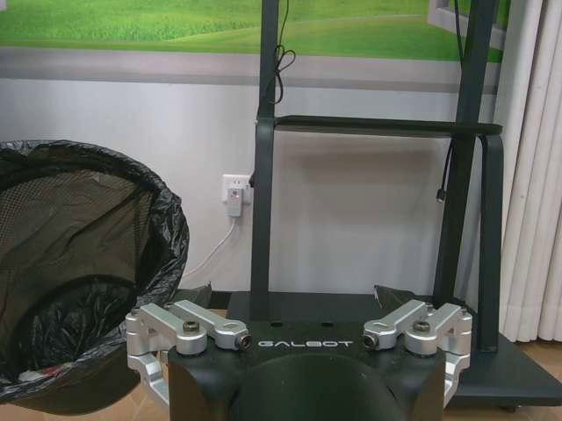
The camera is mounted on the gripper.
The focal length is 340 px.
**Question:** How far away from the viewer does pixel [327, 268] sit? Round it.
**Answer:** 42 inches.

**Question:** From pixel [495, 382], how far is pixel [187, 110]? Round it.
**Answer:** 39 inches.

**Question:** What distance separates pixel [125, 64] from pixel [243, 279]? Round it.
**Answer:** 29 inches.

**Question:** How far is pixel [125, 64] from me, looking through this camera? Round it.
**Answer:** 38 inches.

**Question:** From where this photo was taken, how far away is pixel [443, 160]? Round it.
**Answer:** 40 inches.

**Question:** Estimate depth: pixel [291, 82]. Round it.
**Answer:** 38 inches.

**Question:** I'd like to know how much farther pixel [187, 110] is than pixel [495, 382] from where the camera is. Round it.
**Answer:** 13 inches.

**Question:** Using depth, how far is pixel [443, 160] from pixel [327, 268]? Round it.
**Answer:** 19 inches.

